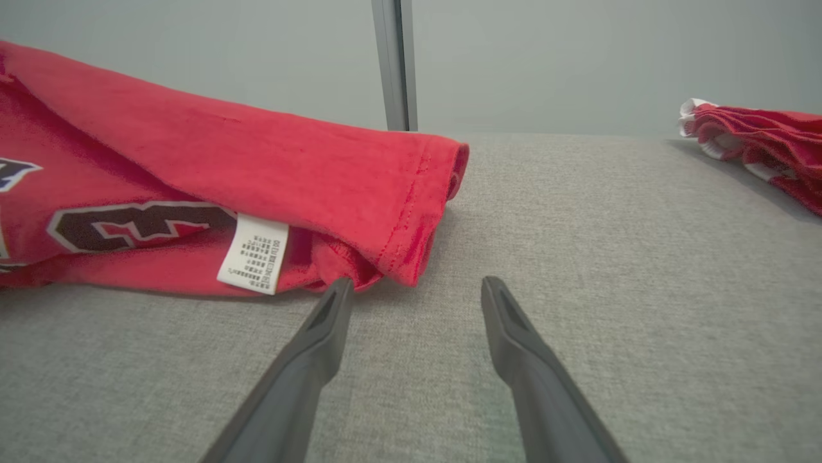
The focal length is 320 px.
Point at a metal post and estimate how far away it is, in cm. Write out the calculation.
Position in the image: (392, 65)
Edges: (380, 66), (414, 64)
Span in the image = sqrt((414 - 380)^2 + (66 - 64)^2) = 34 px
True span ≈ 6.4 cm
Distance = focal length * true span / span in the image = 320 * 6.4 / 34 = 60.2 cm
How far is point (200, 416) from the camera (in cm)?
10.6
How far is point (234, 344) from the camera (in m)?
0.125
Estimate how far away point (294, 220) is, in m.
0.126
